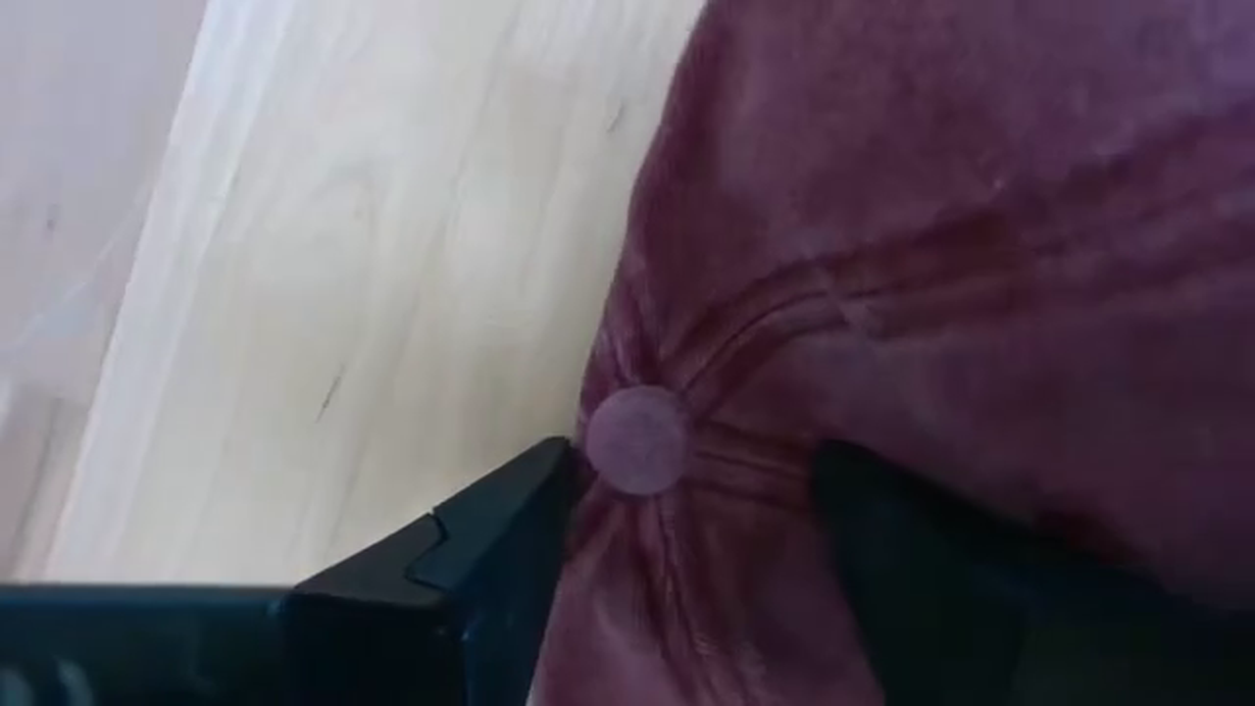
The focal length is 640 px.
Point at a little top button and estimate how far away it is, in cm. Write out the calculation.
Location: (638, 440)
Edges: (637, 387), (637, 495)
Size in the image = 495 - 387 = 108 px
Real size: about 1.7 cm
Distance from the camera = focal length * real size / size in the image = 640 * 1.7 / 108 = 10.1 cm
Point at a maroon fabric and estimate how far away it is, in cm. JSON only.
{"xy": [934, 281], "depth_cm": 8.7}
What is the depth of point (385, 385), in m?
0.100
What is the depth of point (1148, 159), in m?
0.077
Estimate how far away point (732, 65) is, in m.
0.089
